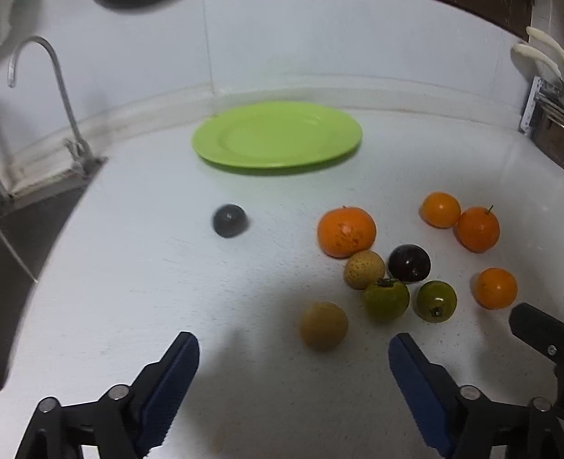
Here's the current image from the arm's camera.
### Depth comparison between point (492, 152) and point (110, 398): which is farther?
Point (492, 152).

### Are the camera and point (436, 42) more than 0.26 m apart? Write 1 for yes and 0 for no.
1

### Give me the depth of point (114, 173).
About 0.339 m.

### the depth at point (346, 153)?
About 0.329 m.

